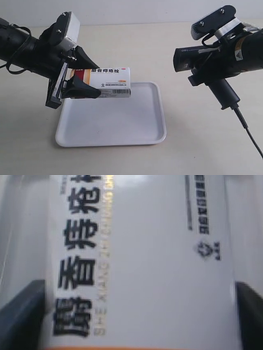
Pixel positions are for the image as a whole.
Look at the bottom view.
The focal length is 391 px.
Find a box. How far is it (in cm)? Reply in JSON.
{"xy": [140, 271], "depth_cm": 10.1}
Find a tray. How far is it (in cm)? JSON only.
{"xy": [14, 223], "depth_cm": 28.4}
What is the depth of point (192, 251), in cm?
10.4
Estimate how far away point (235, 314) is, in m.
0.100
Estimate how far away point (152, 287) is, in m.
0.100
